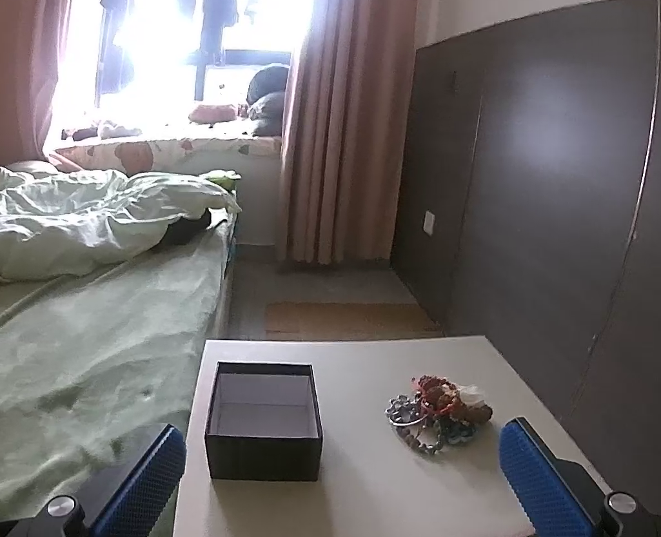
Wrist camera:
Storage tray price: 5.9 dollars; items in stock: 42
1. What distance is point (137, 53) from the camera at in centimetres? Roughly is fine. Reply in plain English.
About 198 centimeters from the camera.
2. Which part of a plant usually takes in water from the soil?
The roots usually take in water from the soil.
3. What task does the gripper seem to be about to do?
It seems to be about to put the pile of bracelets or hair ties into a box.
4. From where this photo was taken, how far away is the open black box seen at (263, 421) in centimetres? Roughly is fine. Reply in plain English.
That's 35 centimeters.
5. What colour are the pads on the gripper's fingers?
Blue
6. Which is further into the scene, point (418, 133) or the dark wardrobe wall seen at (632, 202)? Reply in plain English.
Point (418, 133), I'd say.
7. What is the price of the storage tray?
The storage tray costs 5.9 dollars.
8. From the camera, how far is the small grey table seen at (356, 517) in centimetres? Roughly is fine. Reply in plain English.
Somewhere near 30 centimeters.
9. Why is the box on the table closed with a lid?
It isn't; the box is open.
